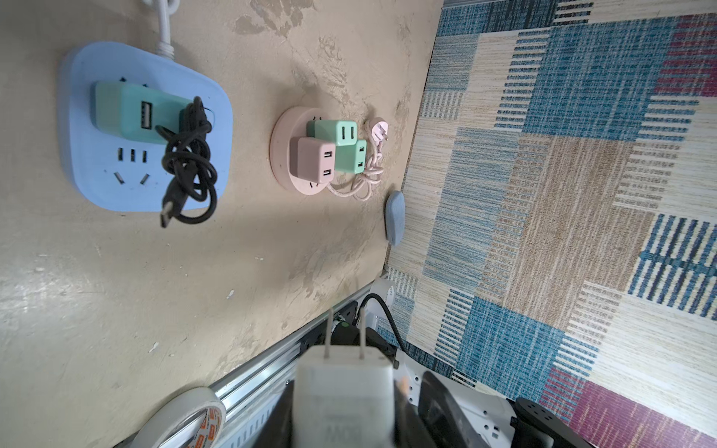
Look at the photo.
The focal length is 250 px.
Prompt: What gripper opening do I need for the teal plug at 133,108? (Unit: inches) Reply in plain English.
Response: To grasp the teal plug at 133,108, the gripper must open about 1.2 inches.

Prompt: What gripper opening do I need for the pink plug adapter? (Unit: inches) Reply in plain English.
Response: To grasp the pink plug adapter, the gripper must open about 2.1 inches.

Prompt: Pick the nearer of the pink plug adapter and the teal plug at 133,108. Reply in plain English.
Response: From the camera's viewpoint, the closer of the pink plug adapter and the teal plug at 133,108 is the teal plug.

